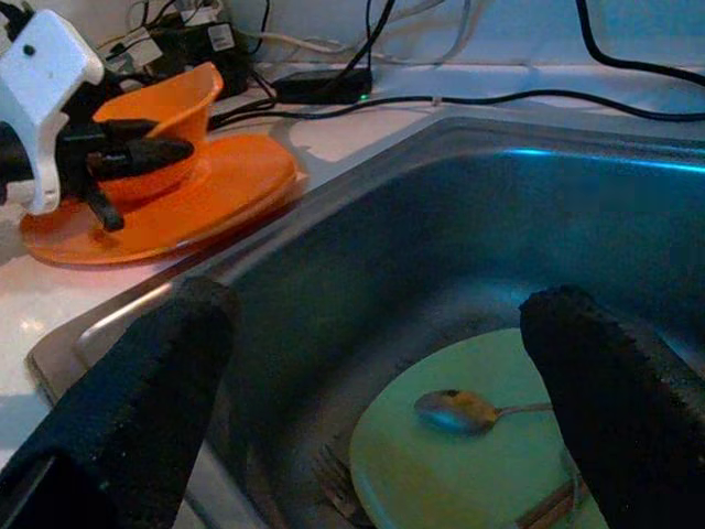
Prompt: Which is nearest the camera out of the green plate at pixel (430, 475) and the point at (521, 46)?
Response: The green plate at pixel (430, 475)

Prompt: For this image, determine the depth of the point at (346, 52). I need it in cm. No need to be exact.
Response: Approx. 58 centimetres

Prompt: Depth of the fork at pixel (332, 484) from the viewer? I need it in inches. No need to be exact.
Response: Approx. 13 inches

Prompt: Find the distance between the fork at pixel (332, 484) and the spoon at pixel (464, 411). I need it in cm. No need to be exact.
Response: Approx. 11 centimetres

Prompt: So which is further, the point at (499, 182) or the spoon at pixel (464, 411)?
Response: The point at (499, 182)

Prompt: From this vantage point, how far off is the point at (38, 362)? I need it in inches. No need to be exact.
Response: Approx. 9 inches

